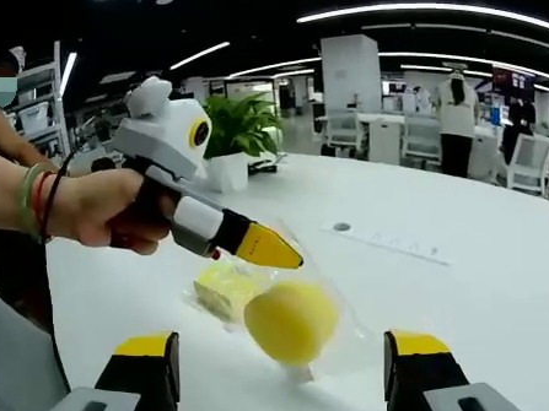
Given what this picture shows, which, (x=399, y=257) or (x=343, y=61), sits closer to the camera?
(x=399, y=257)

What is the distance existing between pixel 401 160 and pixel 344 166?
2220 mm

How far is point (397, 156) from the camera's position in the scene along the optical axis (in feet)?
9.412

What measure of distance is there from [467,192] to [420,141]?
2.312m

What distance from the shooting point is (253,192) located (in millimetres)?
858

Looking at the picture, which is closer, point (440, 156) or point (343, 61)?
point (440, 156)

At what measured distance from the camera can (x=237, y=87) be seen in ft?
19.375

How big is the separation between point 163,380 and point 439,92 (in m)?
2.940

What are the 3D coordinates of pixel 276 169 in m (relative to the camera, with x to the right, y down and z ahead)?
(0.010, -0.149, 1.079)

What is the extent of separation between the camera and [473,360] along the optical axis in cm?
21.1

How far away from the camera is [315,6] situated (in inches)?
139.52

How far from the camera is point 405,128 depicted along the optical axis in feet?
8.866

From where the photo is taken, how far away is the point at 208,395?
0.234 meters

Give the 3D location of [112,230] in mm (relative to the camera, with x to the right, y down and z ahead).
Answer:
(-145, 20, 199)

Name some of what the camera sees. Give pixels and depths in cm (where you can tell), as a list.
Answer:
- clear bag (310, 287)
- white desk (475, 299): 30.1 cm

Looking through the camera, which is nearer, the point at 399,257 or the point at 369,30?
the point at 399,257

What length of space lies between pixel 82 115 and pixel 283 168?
19.883 feet

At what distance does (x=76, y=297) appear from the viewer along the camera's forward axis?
402mm
